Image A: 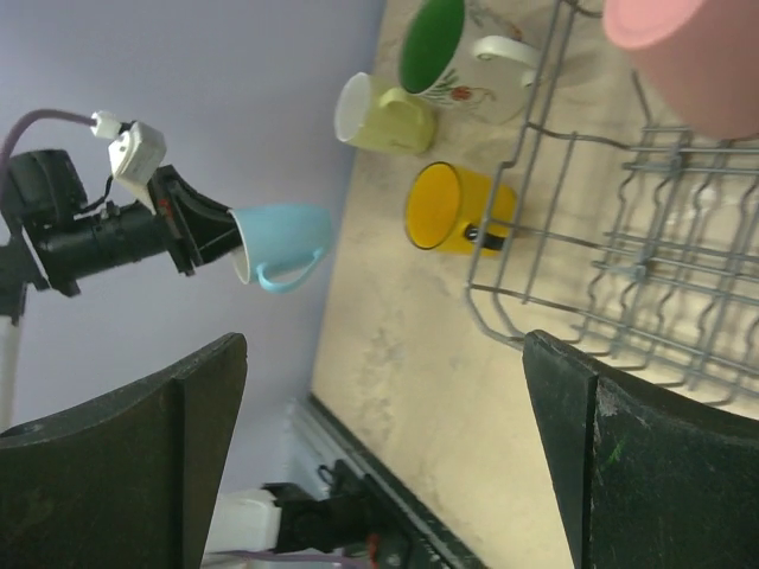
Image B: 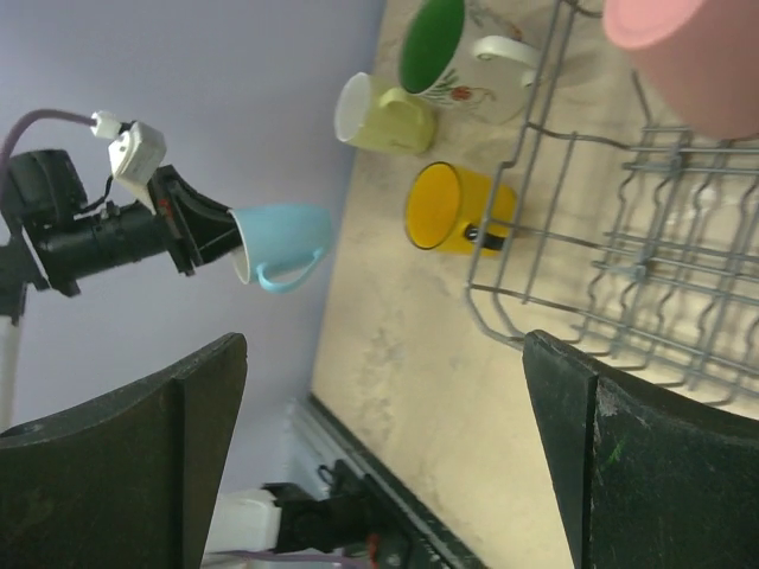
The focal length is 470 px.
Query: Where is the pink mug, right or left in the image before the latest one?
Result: right
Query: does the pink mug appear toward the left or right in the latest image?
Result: right
